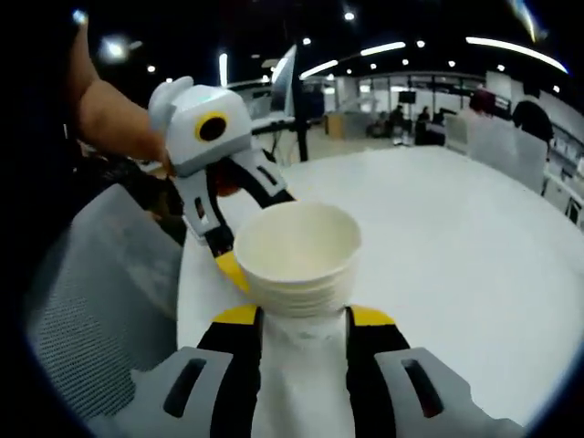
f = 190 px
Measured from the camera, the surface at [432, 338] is 12.9 cm away.
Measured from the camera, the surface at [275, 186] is 16.7 cm away.
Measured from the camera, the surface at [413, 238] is 25.5 cm away.
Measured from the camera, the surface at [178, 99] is 10.2 cm away.
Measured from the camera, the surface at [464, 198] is 34.2 cm away.
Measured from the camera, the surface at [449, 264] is 20.1 cm away.
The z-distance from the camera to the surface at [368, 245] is 25.6 cm.
